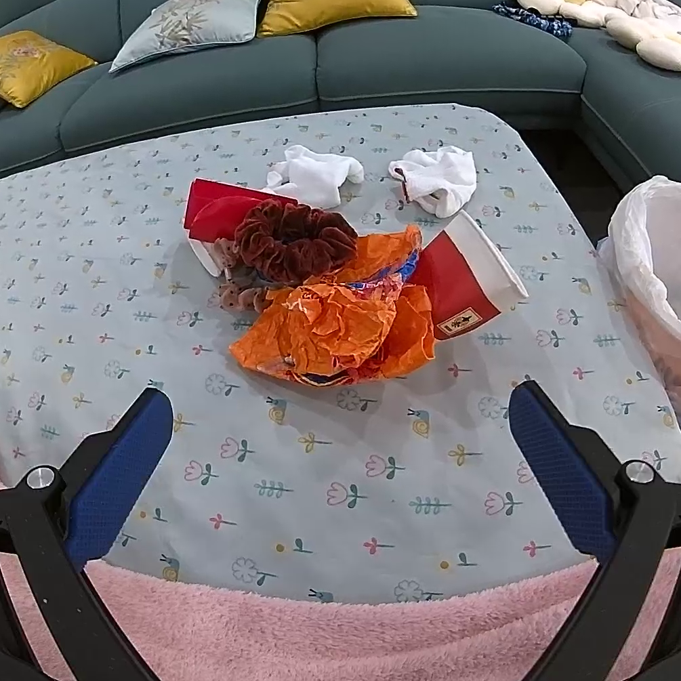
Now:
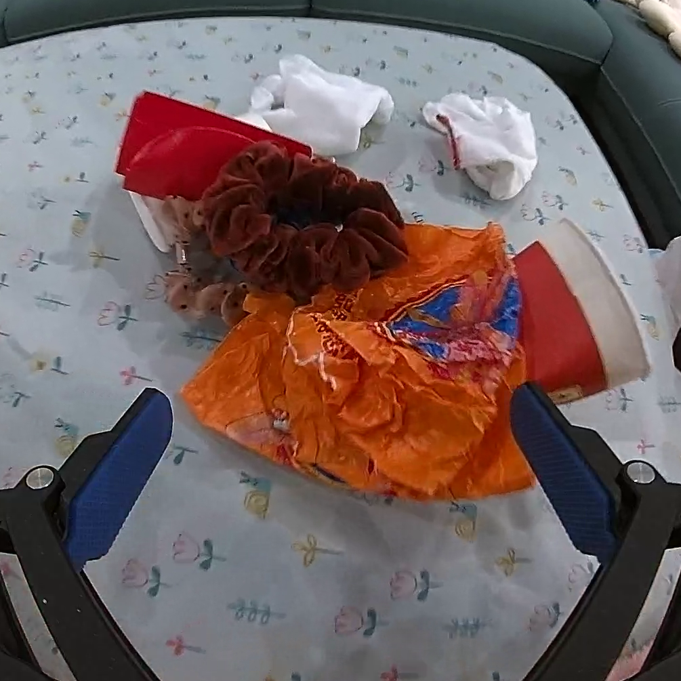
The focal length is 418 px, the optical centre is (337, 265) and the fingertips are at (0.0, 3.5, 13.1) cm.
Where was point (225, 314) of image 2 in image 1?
[256, 305]
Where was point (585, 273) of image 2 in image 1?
[471, 244]
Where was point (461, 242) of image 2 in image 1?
[395, 241]
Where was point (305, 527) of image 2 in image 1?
[307, 428]
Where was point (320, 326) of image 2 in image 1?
[303, 289]
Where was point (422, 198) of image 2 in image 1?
[385, 226]
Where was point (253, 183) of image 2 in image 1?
[261, 221]
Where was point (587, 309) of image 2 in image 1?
[472, 265]
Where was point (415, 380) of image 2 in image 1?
[346, 301]
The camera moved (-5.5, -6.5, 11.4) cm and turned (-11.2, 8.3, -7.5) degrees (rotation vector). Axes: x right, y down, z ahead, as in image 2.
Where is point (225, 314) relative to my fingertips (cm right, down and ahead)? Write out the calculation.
Same point in image 1: (256, 305)
Lens distortion: small
Without the rotation = (256, 305) rotated by (11.2, -8.3, 7.5) degrees = (191, 208)
Disparity in y = 208 − 314 = -106 px
Pixels from centre = 208 − 265 = -57 px
Depth = (focal length × move down − pixels from centre × move ahead) ÷ disparity = (418 × (-6.5) − (-57) × 11.4) ÷ (-106) = (-2717 − (-649.8)) ÷ (-106) = -2067.2 ÷ (-106) = 19.5 cm
Right of the camera ≈ -5.4 cm
Down from the camera ≈ 2.3 cm
From the fingertips = (right, down, depth) − fingertips = (-5.4, 2.3, 19.5) − (0.0, 3.5, 13.1) = (-5.4, -1.2, 6.4) cm
Between the fingers? no
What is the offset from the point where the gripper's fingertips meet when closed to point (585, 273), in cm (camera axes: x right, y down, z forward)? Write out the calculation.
Same point in image 1: (471, 244)
Lens distortion: too large to triangulate
Estimated depth ≈ 15.8 cm
Right of the camera ≈ 10.7 cm
Down from the camera ≈ 0.3 cm
From the fingertips = (right, down, depth) − fingertips = (10.7, 0.3, 15.8) − (0.0, 3.5, 13.1) = (10.7, -3.2, 2.7) cm
Between the fingers? no
